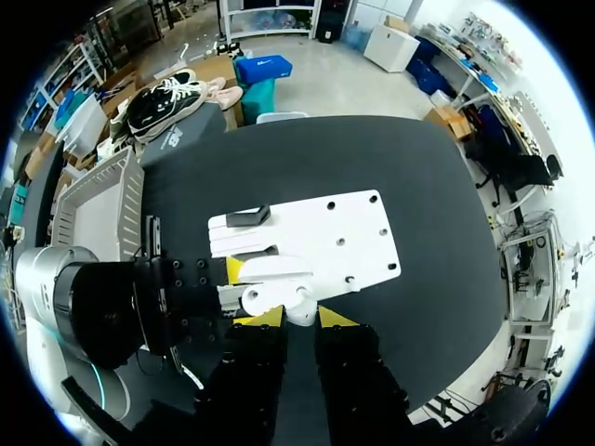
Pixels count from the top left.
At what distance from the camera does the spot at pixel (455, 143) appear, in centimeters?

43 cm

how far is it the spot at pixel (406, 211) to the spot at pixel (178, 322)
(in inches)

15 in

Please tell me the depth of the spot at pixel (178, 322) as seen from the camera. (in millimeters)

115 mm

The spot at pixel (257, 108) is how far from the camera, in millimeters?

959 mm

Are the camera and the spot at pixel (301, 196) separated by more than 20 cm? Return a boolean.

true

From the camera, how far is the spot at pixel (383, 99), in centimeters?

149 cm

